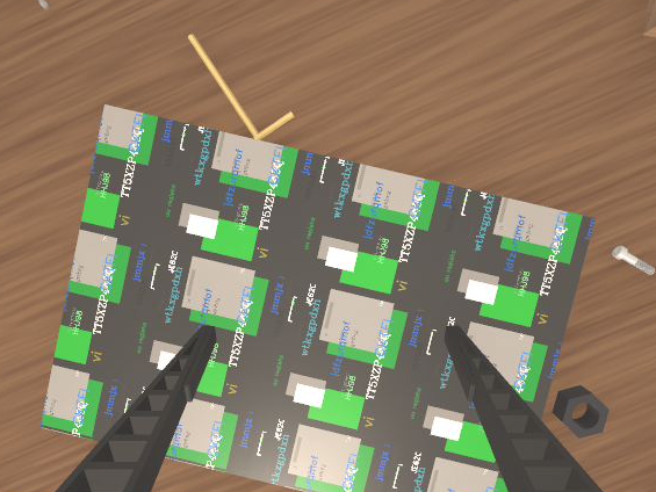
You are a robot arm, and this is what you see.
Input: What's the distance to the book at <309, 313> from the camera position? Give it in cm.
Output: Maybe 19.5 centimeters.
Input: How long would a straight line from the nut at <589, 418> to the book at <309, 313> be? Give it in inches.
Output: approx 5.6 inches
